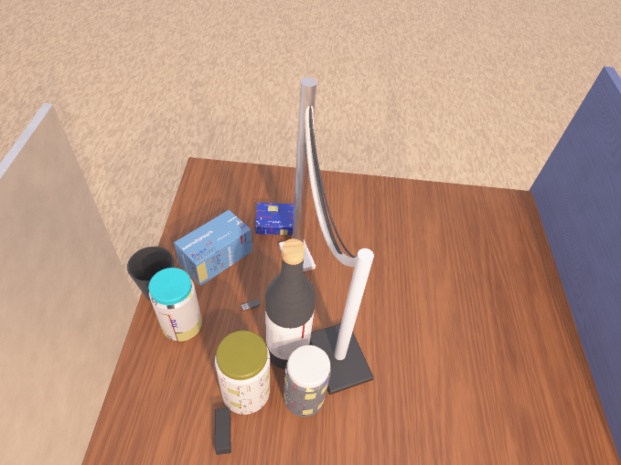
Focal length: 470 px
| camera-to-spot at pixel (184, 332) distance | 82 centimeters |
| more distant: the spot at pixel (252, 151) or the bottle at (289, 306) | the spot at pixel (252, 151) |
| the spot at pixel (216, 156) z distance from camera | 251 centimeters |
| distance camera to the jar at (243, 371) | 65 centimeters |
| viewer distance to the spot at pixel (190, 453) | 72 centimeters |
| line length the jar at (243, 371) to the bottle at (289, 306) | 11 centimeters |
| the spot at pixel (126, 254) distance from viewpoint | 206 centimeters |
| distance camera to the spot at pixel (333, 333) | 85 centimeters |
